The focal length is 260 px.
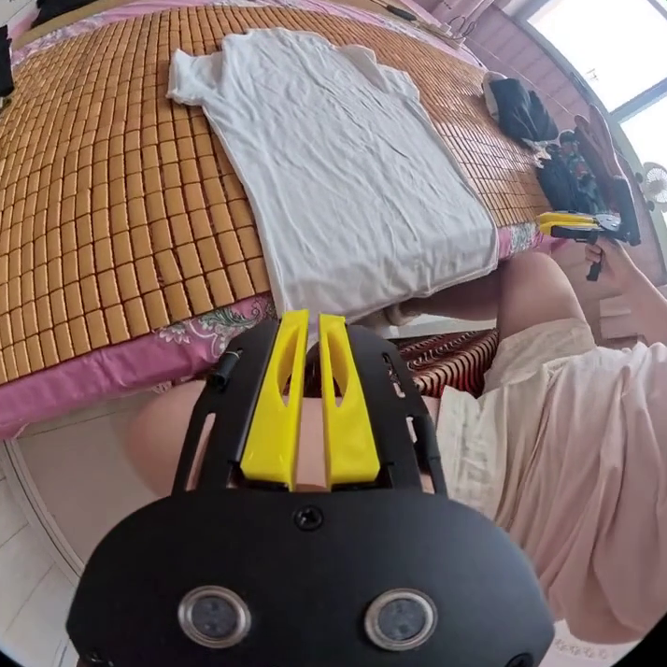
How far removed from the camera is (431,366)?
0.383 m

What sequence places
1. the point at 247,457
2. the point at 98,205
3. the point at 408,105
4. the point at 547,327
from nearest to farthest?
the point at 247,457, the point at 98,205, the point at 547,327, the point at 408,105

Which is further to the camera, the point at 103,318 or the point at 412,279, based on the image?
the point at 412,279

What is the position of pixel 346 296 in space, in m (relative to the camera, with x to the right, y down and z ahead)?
(0.016, -0.047, 0.333)

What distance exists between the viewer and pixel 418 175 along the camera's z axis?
396 mm

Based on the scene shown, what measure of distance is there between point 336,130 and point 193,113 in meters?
0.224

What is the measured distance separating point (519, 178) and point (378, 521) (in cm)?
87.4

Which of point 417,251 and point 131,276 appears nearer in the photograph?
point 131,276

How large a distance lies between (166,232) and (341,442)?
28.5 cm

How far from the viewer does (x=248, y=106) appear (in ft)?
0.963

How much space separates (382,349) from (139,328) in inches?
9.80

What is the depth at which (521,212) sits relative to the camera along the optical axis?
524 mm

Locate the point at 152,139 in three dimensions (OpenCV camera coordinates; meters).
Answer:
(-0.232, -0.247, 0.229)

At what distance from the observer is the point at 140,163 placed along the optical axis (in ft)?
0.741

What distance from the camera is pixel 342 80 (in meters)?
0.373

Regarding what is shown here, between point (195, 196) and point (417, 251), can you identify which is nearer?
point (195, 196)

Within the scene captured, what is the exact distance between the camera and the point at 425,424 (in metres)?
0.076

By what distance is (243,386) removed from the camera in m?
0.081

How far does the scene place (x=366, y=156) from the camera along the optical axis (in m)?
0.359

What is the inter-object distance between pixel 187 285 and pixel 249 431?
0.748 feet

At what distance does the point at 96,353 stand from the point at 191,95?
0.374m

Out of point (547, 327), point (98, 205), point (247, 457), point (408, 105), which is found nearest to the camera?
point (247, 457)

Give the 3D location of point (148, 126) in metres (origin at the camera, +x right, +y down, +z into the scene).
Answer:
(-0.248, -0.275, 0.227)
